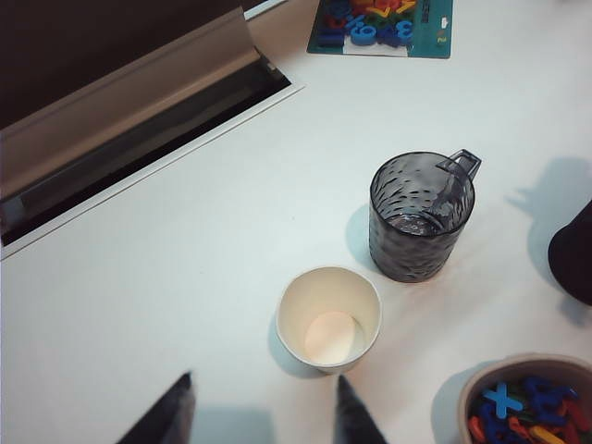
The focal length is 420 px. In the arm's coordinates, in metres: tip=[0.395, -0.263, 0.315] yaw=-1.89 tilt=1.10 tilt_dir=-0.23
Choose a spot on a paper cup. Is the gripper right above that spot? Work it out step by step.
Paper cup: at (329, 310)
Going straight down, the gripper lands: below the image
Gap right in the image ~ -0.010 m
Gap up in the image ~ 0.119 m
Image right, in the arm's axes = (cos(yaw), sin(yaw)) = (cos(-1.89), sin(-1.89)) = (-0.314, -0.949)
Image up, in the arm's axes = (-sin(yaw), cos(yaw)) = (0.949, -0.314)
Move = gap right * image right + gap up * image up = -0.010 * (-0.314, -0.949) + 0.119 * (0.949, -0.314) = (0.116, -0.028) m
New position = tip + move = (0.395, -0.263) + (0.116, -0.028) = (0.511, -0.291) m
Distance to move = sqrt(0.116**2 + (-0.028)**2) = 0.119 m
Lined up (within 0.02 m)? 0.119 >= 0.02, so no
